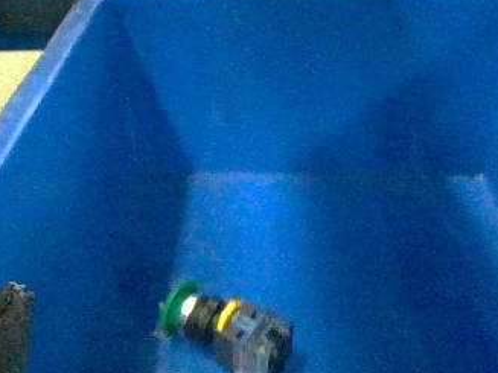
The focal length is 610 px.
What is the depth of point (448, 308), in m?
0.416
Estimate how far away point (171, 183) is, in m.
0.531
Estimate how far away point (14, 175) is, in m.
0.278
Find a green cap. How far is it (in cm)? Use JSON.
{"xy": [174, 303], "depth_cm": 37.5}
